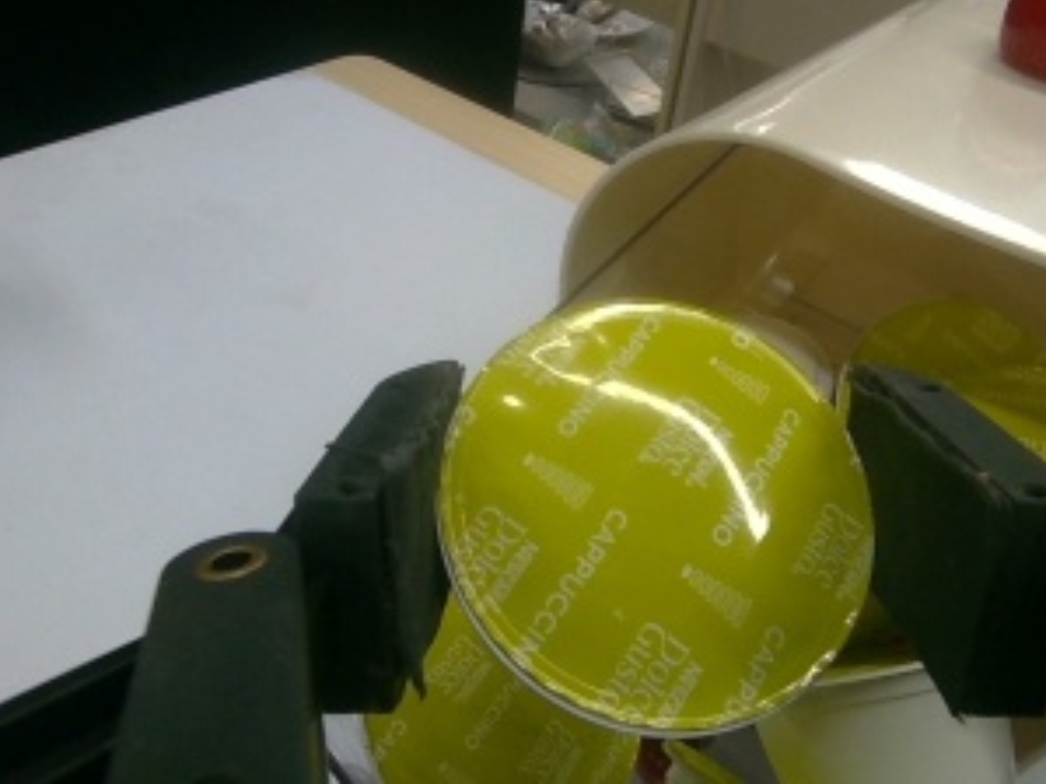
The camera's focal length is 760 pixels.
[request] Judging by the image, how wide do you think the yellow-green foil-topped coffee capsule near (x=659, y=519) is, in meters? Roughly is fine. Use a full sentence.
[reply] For the yellow-green foil-topped coffee capsule near (x=659, y=519), the width is 0.05 m.
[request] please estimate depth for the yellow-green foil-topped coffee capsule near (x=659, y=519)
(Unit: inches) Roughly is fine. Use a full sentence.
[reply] The yellow-green foil-topped coffee capsule near (x=659, y=519) lies at roughly 3 in from the camera.
